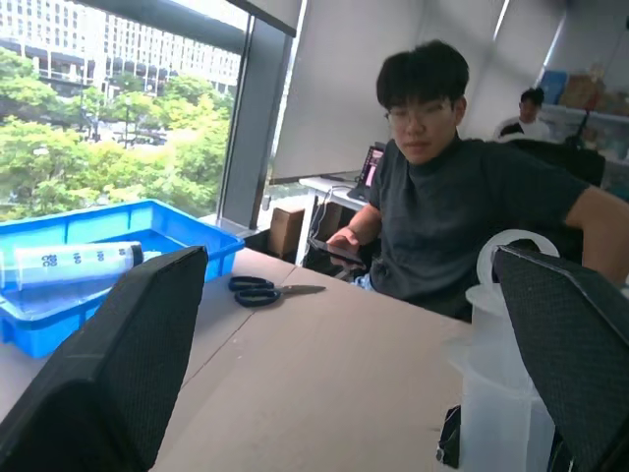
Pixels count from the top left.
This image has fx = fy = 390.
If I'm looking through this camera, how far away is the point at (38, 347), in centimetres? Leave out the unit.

37.1

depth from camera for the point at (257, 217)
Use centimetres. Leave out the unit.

119.4

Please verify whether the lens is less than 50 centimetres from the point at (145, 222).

nope

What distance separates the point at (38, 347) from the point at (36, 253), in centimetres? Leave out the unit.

13.7

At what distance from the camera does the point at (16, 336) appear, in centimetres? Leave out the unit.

38.0

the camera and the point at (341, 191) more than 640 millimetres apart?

yep

